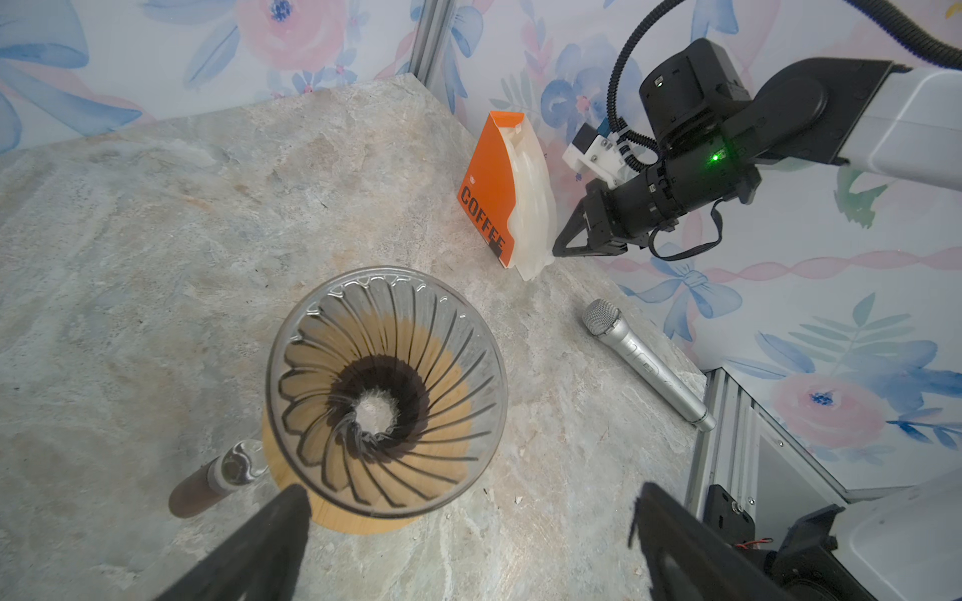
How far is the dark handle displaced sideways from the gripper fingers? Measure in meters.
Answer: 0.146 metres left
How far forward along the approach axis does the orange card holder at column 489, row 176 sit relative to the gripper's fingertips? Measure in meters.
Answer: approx. 0.384 metres
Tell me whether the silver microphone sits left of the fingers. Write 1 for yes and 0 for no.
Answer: 0
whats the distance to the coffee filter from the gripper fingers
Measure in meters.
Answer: approx. 0.365 metres
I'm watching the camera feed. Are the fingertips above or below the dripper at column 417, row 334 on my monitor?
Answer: below
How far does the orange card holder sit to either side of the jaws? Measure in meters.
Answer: 0.026 metres right
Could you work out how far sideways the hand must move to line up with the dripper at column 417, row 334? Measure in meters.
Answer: 0.031 metres left
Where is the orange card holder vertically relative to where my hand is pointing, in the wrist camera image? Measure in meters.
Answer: 0.035 metres up
